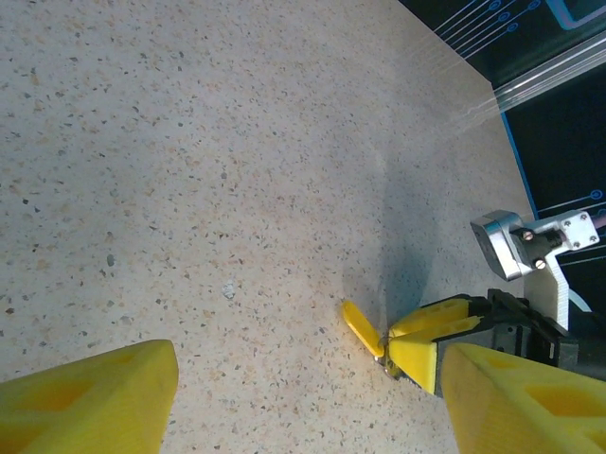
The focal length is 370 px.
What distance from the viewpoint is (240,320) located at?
0.21m

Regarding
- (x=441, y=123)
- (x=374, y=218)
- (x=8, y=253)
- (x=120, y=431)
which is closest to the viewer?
(x=120, y=431)

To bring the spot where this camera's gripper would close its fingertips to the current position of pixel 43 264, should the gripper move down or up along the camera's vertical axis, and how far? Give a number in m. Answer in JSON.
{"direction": "up", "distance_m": 0.018}

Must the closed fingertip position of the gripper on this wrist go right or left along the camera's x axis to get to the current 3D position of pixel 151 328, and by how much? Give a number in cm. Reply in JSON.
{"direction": "left", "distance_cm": 7.3}

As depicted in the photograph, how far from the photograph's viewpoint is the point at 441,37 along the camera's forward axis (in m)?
0.61

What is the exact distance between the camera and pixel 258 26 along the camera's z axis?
0.30 metres

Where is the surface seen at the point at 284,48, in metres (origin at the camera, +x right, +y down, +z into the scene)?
(-0.016, -0.151, 0.310)

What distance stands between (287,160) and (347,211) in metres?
0.07

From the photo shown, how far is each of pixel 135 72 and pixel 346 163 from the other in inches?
6.93

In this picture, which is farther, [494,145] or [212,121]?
[494,145]

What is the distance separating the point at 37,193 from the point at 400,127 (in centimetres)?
35.1

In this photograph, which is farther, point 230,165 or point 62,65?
point 230,165

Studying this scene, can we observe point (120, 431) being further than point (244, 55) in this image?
No

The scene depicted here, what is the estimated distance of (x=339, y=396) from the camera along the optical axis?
0.24 metres

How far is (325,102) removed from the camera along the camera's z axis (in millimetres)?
326

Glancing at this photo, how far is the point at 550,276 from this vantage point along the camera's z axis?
0.739 ft

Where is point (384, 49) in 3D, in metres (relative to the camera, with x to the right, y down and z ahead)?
(0.100, -0.215, 0.446)

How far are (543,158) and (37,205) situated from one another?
2.723 feet

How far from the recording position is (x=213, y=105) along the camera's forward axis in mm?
239

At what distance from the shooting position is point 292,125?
0.29 meters

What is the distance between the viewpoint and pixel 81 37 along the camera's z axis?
193 millimetres

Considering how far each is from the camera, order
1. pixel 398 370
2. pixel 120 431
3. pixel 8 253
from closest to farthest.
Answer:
pixel 120 431 < pixel 8 253 < pixel 398 370

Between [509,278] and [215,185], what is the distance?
19.4 cm

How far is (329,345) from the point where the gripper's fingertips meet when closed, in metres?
0.16

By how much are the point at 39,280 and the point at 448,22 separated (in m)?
0.65

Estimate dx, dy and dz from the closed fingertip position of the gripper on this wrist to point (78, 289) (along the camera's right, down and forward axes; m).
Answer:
(-0.098, -0.007, 0.065)

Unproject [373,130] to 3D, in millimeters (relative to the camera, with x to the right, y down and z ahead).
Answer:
(70, -95, 368)
